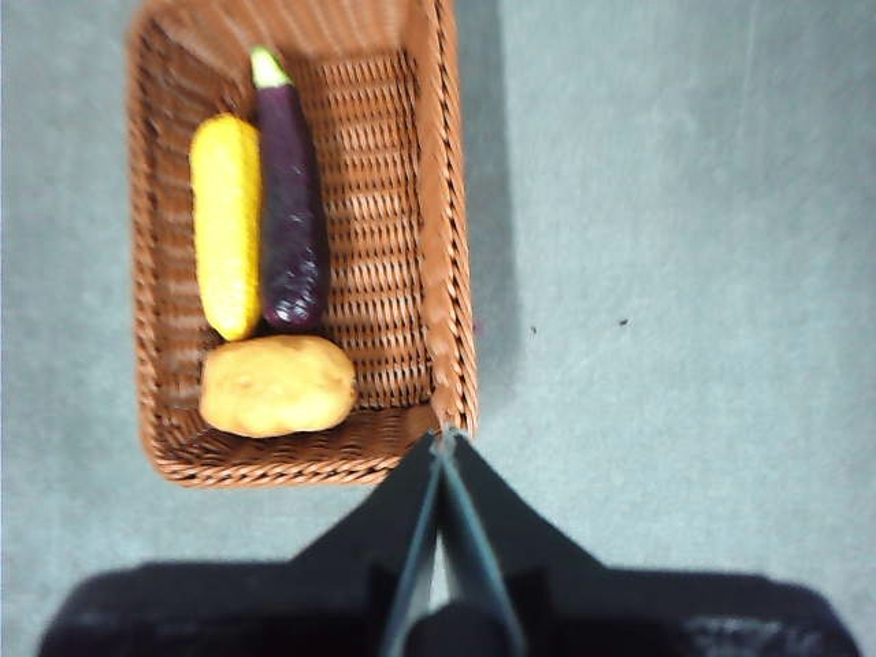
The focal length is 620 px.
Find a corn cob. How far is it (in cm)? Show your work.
Position in the image: (229, 226)
Edges: (222, 114), (233, 339)
Apparent span = √((233 − 222)² + (339 − 114)²) = 225 px
Actual span ≈ 12.9 cm
Distance = focal length × actual span / apparent span = 620 × 12.9 / 225 = 35.5 cm
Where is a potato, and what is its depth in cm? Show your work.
Position in the image: (277, 385)
Edges: (201, 386), (355, 386)
Apparent span = 355 − 201 = 154 px
Actual span ≈ 8.2 cm
Distance = focal length × actual span / apparent span = 620 × 8.2 / 154 = 33.0 cm
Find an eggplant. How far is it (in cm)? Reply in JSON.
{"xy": [288, 205], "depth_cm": 34.7}
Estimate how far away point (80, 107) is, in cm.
42.3
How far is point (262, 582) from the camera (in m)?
0.055
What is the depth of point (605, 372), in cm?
36.6
